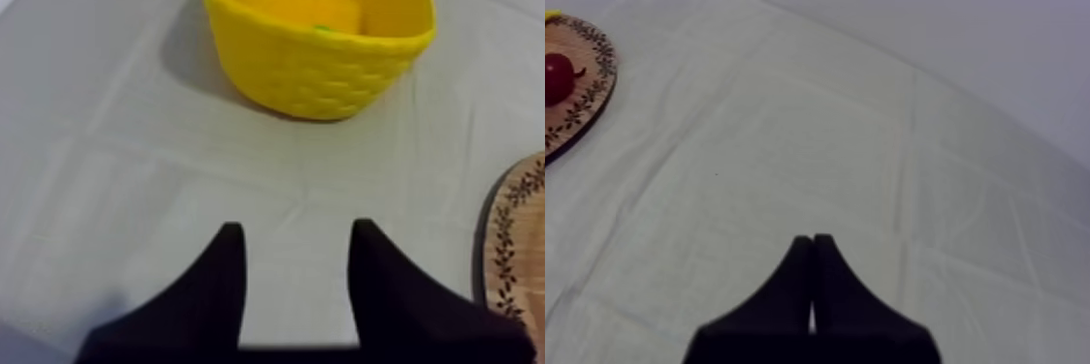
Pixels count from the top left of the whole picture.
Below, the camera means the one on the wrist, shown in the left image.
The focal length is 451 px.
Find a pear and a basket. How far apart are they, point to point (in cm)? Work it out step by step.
Pear: pixel (314, 9), depth ~ 49.9 cm
Basket: pixel (320, 63), depth ~ 33.8 cm
Difference across the image ~ 10.0 cm
Depth difference = 49.9 - 33.8 = 16.1 cm
Straight-line distance = sqrt(difference across the image**2 + depth difference**2) = sqrt(10.0**2 + 16.1**2) = 19.0 cm
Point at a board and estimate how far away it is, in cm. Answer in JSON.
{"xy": [534, 251], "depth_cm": 36.8}
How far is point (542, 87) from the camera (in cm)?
51.3
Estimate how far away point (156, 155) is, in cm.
37.5
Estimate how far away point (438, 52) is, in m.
0.515
